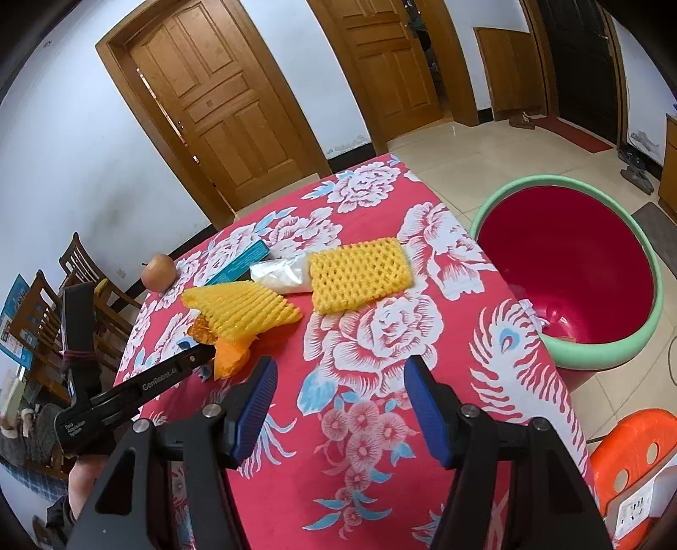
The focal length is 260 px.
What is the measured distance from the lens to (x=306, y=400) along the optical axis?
0.178 m

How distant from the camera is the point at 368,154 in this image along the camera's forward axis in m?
1.693

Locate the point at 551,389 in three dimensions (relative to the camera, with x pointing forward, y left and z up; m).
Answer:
(0.113, -0.131, -0.059)

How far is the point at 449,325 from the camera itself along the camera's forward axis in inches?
6.78

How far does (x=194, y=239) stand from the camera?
184.4 centimetres

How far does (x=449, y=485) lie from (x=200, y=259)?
18.44 inches

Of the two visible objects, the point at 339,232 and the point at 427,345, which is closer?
the point at 427,345

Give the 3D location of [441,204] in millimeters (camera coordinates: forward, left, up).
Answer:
(258, -112, 98)

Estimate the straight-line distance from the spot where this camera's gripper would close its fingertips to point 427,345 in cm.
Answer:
7.2

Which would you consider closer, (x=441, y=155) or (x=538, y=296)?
(x=538, y=296)

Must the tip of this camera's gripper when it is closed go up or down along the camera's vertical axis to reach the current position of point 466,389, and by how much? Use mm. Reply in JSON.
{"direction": "down", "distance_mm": 23}

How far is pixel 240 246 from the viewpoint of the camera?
373 millimetres

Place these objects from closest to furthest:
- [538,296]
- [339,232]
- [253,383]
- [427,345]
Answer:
[253,383] → [427,345] → [339,232] → [538,296]

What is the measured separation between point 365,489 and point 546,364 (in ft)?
0.451

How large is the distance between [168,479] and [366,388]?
0.136m

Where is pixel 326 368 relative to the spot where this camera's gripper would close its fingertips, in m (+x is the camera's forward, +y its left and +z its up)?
(0.060, 0.010, -0.019)

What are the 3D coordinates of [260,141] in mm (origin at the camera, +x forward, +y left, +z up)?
(1650, 593, 1150)

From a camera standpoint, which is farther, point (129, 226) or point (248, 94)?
point (129, 226)

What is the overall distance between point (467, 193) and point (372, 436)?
4.190 feet

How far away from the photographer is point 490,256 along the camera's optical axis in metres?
0.296

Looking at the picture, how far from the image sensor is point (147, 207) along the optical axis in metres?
1.520

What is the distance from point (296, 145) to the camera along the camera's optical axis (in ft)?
5.600

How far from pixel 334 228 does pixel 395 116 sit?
2.066 metres

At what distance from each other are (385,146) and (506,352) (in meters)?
1.934

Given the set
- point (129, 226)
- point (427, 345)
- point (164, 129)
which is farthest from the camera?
point (129, 226)

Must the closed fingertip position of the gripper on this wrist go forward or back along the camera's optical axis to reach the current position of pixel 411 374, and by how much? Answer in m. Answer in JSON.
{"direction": "back", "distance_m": 0.021}

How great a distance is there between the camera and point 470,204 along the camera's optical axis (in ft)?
3.440
